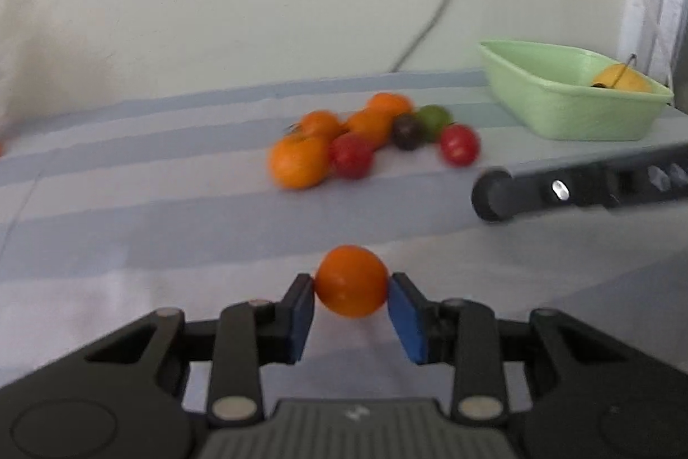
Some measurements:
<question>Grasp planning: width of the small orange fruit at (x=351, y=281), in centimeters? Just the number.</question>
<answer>2.7</answer>
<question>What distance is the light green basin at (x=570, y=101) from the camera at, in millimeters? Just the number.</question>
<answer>294</answer>
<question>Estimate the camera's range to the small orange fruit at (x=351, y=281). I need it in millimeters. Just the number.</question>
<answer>144</answer>
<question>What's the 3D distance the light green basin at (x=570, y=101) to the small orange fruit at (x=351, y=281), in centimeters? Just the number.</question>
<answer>24.7</answer>
